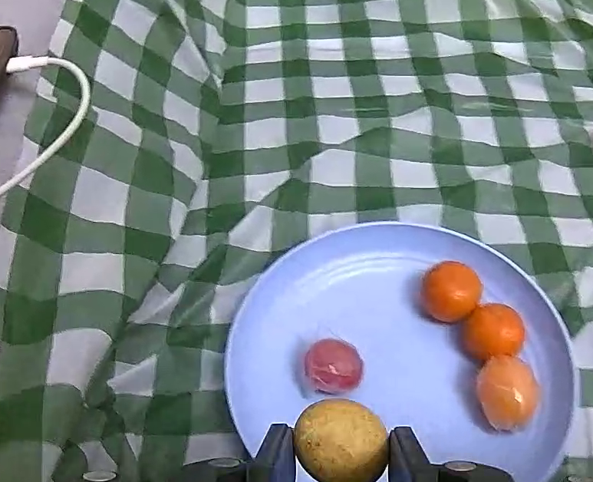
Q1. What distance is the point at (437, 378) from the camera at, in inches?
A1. around 12.4in

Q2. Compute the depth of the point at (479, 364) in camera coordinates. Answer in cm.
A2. around 31.9cm

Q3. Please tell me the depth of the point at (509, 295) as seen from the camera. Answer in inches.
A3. around 13.2in

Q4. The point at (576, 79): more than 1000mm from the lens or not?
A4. no

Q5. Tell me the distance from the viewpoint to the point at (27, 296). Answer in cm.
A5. around 25.1cm

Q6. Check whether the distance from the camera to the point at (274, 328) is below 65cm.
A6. yes

